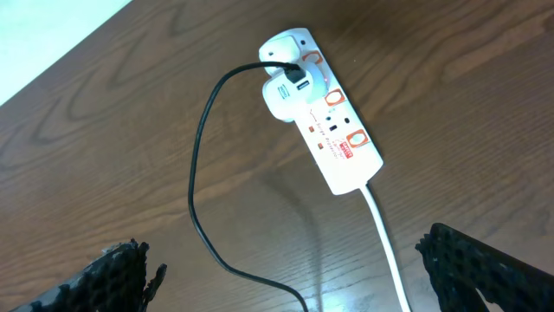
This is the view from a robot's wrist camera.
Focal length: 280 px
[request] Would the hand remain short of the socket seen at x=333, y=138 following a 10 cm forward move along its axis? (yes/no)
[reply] Yes.
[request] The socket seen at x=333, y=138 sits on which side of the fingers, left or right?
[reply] right
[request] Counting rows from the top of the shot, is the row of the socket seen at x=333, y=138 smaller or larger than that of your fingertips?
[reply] Smaller.
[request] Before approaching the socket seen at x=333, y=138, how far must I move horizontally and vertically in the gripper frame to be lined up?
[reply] 6.5 cm right, then 4.3 cm down.
